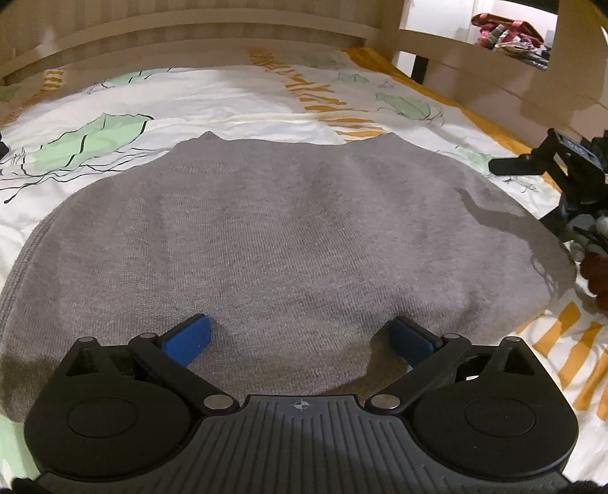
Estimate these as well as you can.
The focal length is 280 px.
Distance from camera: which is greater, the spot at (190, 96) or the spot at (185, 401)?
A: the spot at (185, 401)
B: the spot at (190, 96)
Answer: B: the spot at (190, 96)
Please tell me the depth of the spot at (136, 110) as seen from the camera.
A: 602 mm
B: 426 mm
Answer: B: 426 mm
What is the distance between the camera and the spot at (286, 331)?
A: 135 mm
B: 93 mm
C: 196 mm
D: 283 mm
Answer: A: 135 mm
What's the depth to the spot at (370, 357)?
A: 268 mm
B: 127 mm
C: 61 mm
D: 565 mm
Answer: B: 127 mm
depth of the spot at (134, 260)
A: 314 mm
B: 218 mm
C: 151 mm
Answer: C: 151 mm
